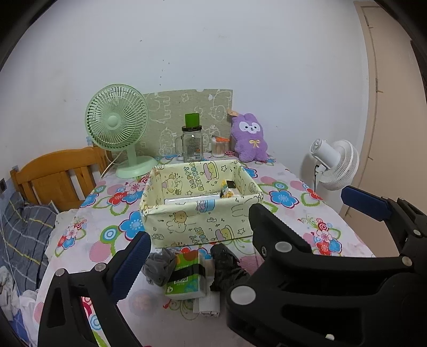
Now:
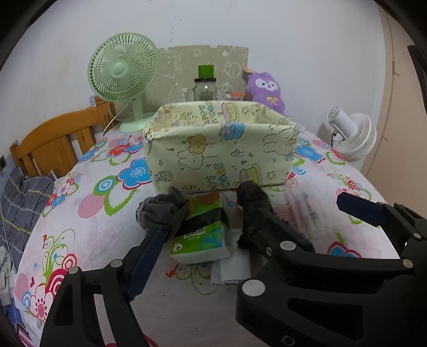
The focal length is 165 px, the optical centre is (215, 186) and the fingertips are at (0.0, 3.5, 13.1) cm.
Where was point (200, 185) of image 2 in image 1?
[185, 242]
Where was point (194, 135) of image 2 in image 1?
[177, 212]
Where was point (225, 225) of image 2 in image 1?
[201, 275]
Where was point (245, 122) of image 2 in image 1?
[224, 179]
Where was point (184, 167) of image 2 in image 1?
[172, 231]
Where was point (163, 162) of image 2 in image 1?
[156, 228]
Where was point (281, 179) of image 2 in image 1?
[251, 232]
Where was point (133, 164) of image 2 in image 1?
[131, 215]
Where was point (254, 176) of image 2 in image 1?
[227, 233]
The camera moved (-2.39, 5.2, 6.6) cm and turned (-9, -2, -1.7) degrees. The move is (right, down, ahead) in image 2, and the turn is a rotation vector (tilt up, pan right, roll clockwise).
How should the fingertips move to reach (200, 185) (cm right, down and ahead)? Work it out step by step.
In image 1: (185, 242)
Lens distortion: too large to triangulate
Depth: about 21.6 cm
Right of the camera = (x - centre x) * depth / focal length = (200 - 215) * 21.6 / 165 = -2.0 cm
Down from the camera = (y - centre y) * depth / focal length = (185 - 186) * 21.6 / 165 = -0.1 cm
From the fingertips = (right, down, depth) - fingertips = (-2.0, -0.1, 21.6) - (0.0, 3.5, 13.1) = (-2.0, -3.6, 8.5) cm
Between the fingers? no
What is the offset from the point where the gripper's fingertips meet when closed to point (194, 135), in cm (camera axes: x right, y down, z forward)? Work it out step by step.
In image 1: (177, 212)
Lens distortion: small
With the camera's turn undone = (177, 212) rotated by (9, 2, 1.7) degrees = (183, 185)
Shift in y = 185 - 135 = 50 px
Pixels from centre = 185 - 186 = -1 px
Depth = (focal length * move down - pixels from centre * move ahead) / shift = (165 * 5.2 - (-1) * 6.6) / 50 = (858 - (-6.6)) / 50 = 864.6 / 50 = 17.3 cm
Right of the camera: about -2.3 cm
Down from the camera: about -5.5 cm
From the fingertips = (right, down, depth) - fingertips = (-2.3, -5.5, 17.3) - (0.0, 3.5, 13.1) = (-2.3, -9.0, 4.2) cm
Between the fingers? no
